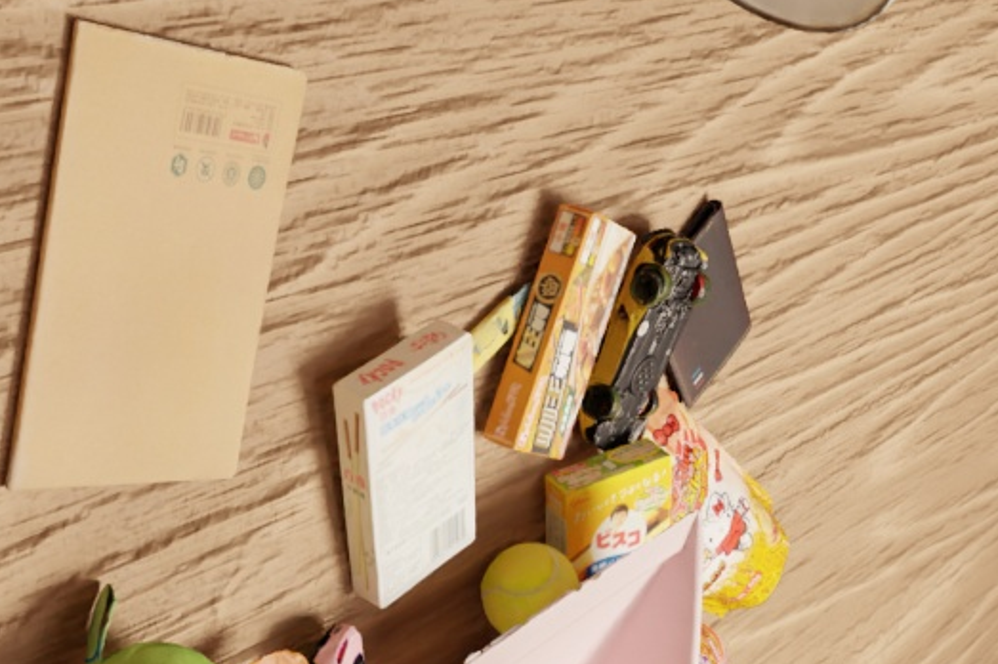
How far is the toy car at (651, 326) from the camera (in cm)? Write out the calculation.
Opposite edges: (684, 235), (593, 449)
Physical size ≈ 15.7 cm
Size in pixels = √((684 - 593)² + (449 - 235)²) = 233 px
Focal length ≈ 1750 px
Depth = focal length · physical size / size in pixels = 1750 · 15.7 / 233 = 117.9 cm
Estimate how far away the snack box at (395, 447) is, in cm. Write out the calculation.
Opposite edges: (405, 338), (408, 591)
Physical size ≈ 14.6 cm
Size in pixels = √((408 - 405)² + (591 - 338)²) = 253 px
Depth = focal length · physical size / size in pixels = 1750 · 14.6 / 253 = 101.0 cm
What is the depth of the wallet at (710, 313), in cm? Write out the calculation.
Opposite edges: (707, 198), (688, 406)
Physical size ≈ 15.0 cm
Size in pixels = √((707 - 688)² + (406 - 198)²) = 209 px
Depth = focal length · physical size / size in pixels = 1750 · 15.0 / 209 = 125.6 cm
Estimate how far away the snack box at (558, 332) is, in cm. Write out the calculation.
Opposite edges: (600, 213), (518, 452)
Physical size ≈ 16.0 cm
Size in pixels = √((600 - 518)² + (452 - 213)²) = 253 px
Depth = focal length · physical size / size in pixels = 1750 · 16.0 / 253 = 110.7 cm
